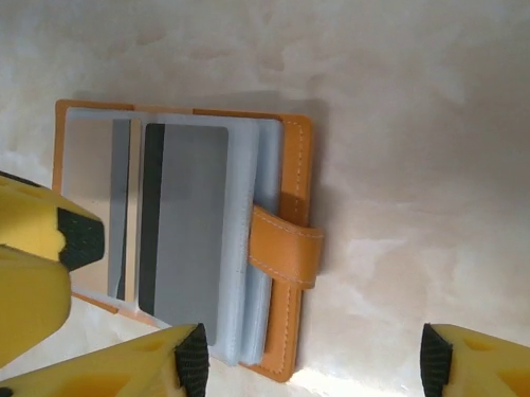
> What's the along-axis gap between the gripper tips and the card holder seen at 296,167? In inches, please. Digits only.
2.8
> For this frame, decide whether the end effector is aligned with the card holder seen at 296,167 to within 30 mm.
Yes.
